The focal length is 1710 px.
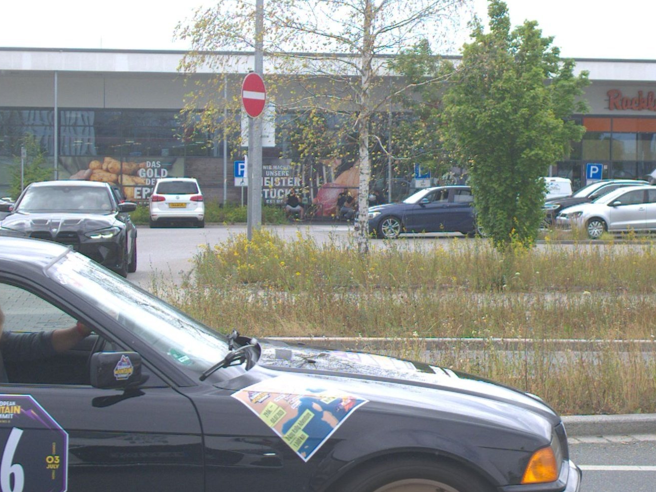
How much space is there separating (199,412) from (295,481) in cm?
41

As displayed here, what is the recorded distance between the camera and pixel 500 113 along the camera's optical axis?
96.1 feet

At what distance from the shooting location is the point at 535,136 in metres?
28.8

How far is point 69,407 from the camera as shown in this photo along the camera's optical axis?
575cm

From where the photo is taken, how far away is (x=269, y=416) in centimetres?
584

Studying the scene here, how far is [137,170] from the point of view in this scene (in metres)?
69.0

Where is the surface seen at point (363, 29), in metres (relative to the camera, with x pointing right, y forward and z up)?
(0.48, 22.98, 2.90)

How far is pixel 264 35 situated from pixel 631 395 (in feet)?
47.6

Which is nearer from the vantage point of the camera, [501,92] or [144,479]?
[144,479]

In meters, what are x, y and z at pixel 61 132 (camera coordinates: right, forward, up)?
(-10.70, 68.49, 4.53)

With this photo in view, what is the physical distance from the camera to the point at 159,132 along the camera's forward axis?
226 ft

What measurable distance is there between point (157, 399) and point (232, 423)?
0.89 ft

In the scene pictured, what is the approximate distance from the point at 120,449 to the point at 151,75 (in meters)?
61.9

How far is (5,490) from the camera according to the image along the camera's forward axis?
563 centimetres

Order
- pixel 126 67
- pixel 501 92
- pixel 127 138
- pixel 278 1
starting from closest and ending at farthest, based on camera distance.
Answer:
pixel 278 1
pixel 501 92
pixel 126 67
pixel 127 138

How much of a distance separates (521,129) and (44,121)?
42.4 meters

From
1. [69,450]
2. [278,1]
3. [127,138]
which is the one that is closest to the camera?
[69,450]

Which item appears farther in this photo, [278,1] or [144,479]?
[278,1]

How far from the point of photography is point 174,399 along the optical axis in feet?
19.3

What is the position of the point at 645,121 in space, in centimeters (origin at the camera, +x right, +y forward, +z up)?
(1335, 7161, 521)

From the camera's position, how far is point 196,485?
5.70 m

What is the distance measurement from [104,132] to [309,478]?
63.9 m

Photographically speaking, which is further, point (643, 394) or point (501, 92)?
point (501, 92)
